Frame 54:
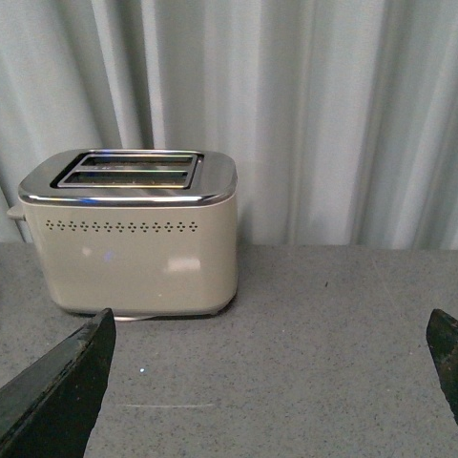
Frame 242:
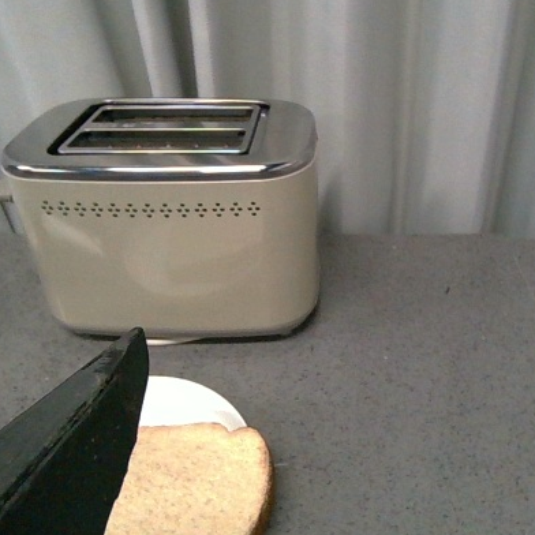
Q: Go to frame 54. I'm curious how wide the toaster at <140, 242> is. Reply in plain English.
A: The estimated width of the toaster at <140, 242> is 238 mm.
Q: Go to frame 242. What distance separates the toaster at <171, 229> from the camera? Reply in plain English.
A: The toaster at <171, 229> is at a depth of 426 mm.
